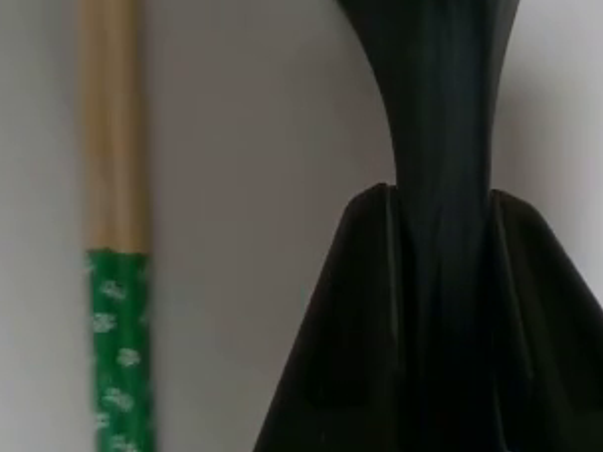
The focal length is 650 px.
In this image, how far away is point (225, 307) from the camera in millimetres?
201

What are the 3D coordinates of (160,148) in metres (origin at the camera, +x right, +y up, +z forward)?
(-0.039, 0.022, 0.191)

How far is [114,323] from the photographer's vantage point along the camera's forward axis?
19.9 centimetres

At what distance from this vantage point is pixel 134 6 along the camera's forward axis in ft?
0.590

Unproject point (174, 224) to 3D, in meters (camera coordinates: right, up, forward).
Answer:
(-0.036, 0.000, 0.195)

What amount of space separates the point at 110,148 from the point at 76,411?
0.279 ft

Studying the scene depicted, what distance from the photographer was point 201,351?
20.5cm

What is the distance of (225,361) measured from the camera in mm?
205

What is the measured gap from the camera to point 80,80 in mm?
190

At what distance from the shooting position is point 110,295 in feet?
0.646

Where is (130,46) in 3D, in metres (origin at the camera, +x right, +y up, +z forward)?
(-0.045, 0.048, 0.183)

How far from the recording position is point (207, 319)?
0.203 metres

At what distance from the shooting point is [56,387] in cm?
21.3
